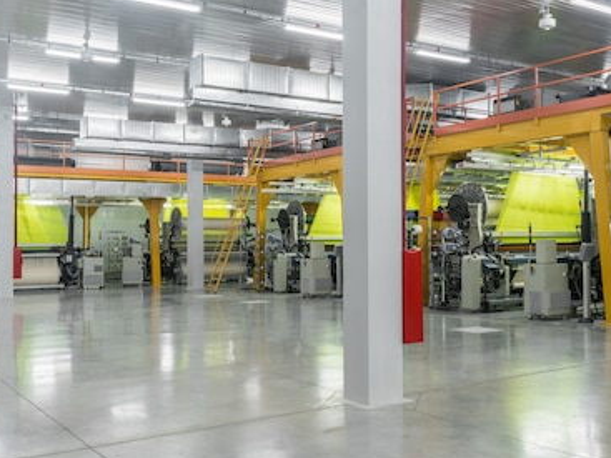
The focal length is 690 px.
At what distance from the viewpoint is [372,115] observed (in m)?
5.62

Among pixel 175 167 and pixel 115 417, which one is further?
pixel 175 167

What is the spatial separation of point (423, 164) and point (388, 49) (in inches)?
349

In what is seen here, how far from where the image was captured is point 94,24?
14.5m

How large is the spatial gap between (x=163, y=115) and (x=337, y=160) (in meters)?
8.79

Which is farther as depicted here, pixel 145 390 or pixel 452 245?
pixel 452 245

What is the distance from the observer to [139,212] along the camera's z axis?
32.4 meters

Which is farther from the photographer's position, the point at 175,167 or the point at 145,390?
the point at 175,167

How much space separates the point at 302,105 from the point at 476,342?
26.9 ft

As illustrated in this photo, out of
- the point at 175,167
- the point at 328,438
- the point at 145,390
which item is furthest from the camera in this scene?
the point at 175,167

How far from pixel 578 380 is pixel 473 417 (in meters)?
1.95

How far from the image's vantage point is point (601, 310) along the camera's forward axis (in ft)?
41.4

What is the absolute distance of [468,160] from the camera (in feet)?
47.8

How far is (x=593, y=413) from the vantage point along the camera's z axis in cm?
525

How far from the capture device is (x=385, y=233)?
5695 mm

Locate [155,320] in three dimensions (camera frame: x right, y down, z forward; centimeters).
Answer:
(-271, 167, 1296)

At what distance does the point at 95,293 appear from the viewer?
20691 millimetres

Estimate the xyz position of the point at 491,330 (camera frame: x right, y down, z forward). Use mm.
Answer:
(2942, 1601, 10726)

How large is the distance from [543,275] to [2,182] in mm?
13554

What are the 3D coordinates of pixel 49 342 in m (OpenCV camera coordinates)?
(-3.61, 1.60, 10.18)

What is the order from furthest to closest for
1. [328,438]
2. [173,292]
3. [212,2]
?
[173,292] > [212,2] > [328,438]

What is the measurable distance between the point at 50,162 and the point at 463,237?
14899mm

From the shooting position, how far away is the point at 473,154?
14.1m
